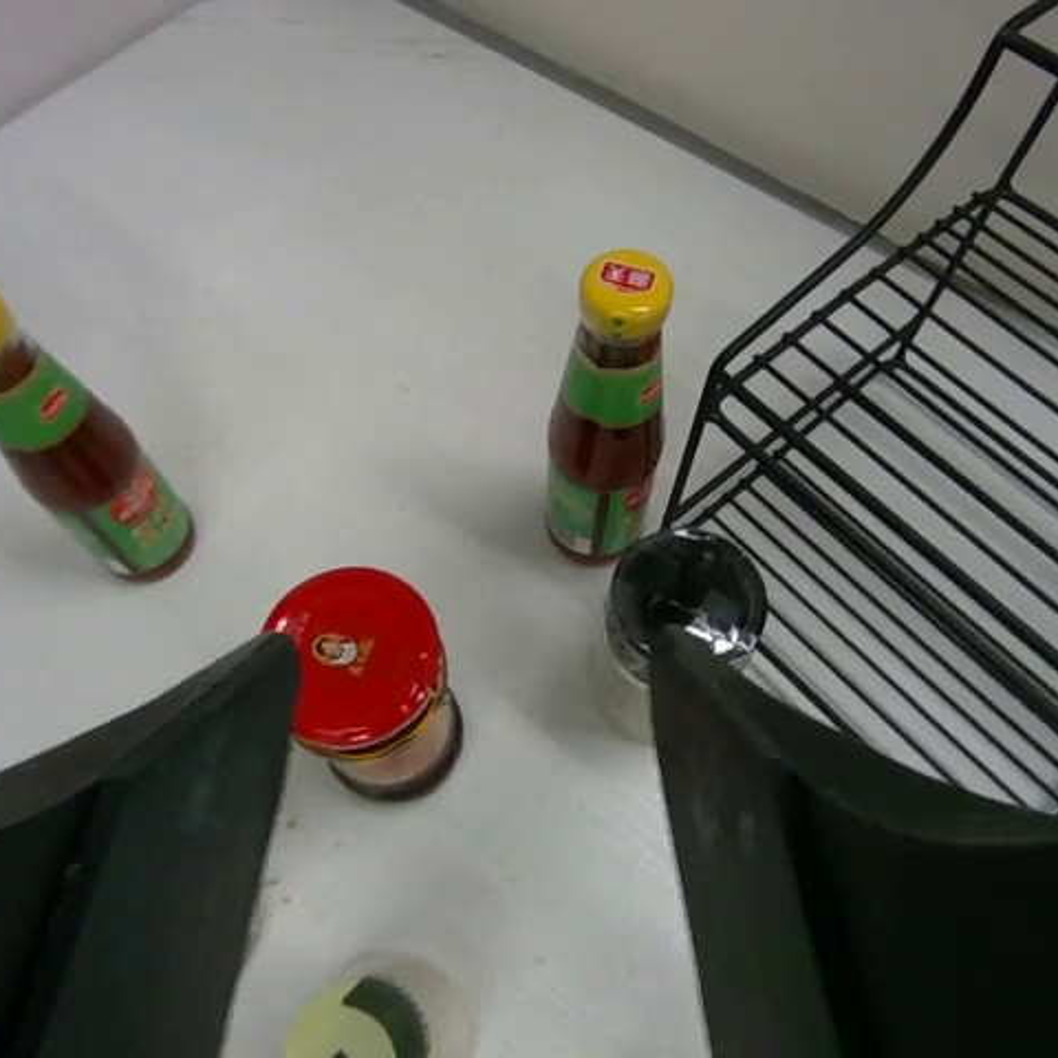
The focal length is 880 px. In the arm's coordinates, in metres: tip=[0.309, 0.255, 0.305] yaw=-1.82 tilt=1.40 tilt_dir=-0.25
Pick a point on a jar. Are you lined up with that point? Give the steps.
Jar: at (378, 710)
Spot straight below the gripper: (510, 890)
Offset right in the image ≈ -0.041 m
Offset up in the image ≈ 0.038 m
Image right, in the arm's axes = (cos(yaw), sin(yaw)) = (cos(-1.82), sin(-1.82)) = (-0.247, -0.969)
Image up, in the arm's axes = (-sin(yaw), cos(yaw)) = (0.969, -0.247)
Move = offset right × image right + offset up × image up = -0.041 × (-0.247, -0.969) + 0.038 × (0.969, -0.247) = (0.047, 0.030) m
Goal = tip + move = (0.309, 0.255) + (0.047, 0.030) = (0.356, 0.285) m
Length of the move = √(0.047² + 0.030²) = 0.056 m
Lined up (within 0.02 m)? 0.056 ≥ 0.02, so no
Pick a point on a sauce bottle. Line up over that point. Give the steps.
Sauce bottle: at (80, 461)
Spot straight below the gripper: (510, 890)
Offset right in the image ≈ -0.181 m
Offset up in the image ≈ 0.158 m
Image right, in the arm's axes = (cos(yaw), sin(yaw)) = (cos(-1.82), sin(-1.82)) = (-0.247, -0.969)
Image up, in the arm's axes = (-sin(yaw), cos(yaw)) = (0.969, -0.247)
Move = offset right × image right + offset up × image up = -0.181 × (-0.247, -0.969) + 0.158 × (0.969, -0.247) = (0.198, 0.136) m
Goal = tip + move = (0.309, 0.255) + (0.198, 0.136) = (0.507, 0.391) m
Length of the move = √(0.198² + 0.136²) = 0.240 m
Lined up to begin with (within 0.02 m)? 0.240 ≥ 0.02, so no
